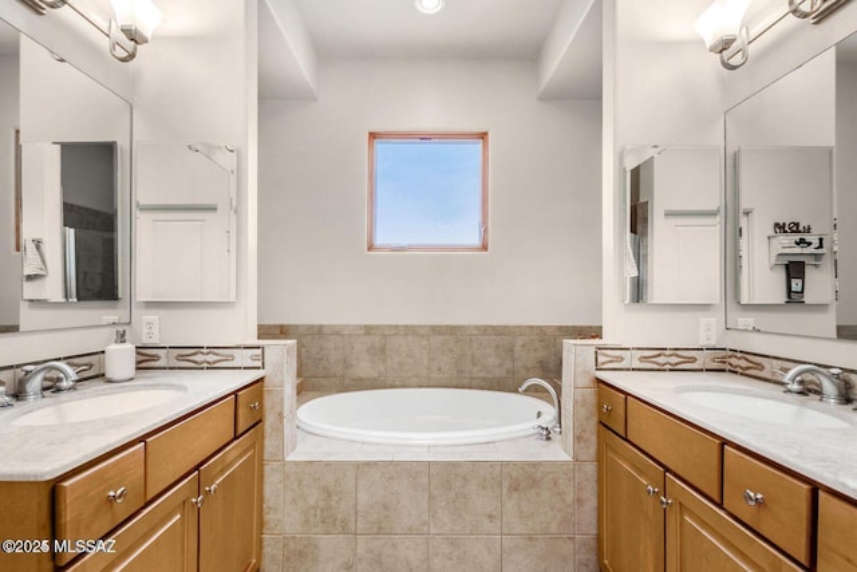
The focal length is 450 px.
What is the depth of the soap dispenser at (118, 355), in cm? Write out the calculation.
Opposite edges: (120, 328), (120, 382)
True size ~ 19.8 cm
Apparent size = 382 - 328 = 54 px
Depth = focal length * true size / apparent size = 450 * 19.8 / 54 = 165.0 cm
